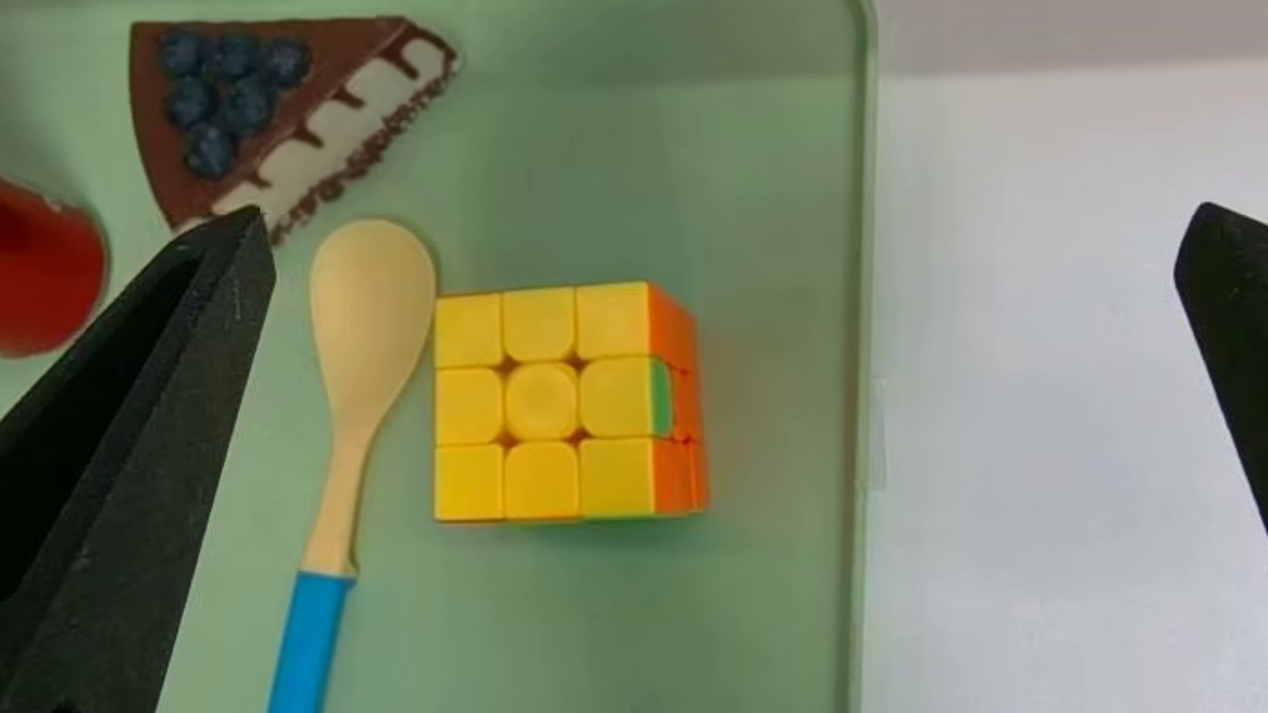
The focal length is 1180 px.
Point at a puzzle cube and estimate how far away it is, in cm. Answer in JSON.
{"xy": [564, 362], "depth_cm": 28.4}
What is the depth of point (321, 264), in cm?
35.6
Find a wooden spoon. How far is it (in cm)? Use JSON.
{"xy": [370, 266], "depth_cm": 35.2}
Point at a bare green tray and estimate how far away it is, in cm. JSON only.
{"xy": [588, 702], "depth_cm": 32.0}
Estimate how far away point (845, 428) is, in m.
0.316
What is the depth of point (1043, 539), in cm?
30.0
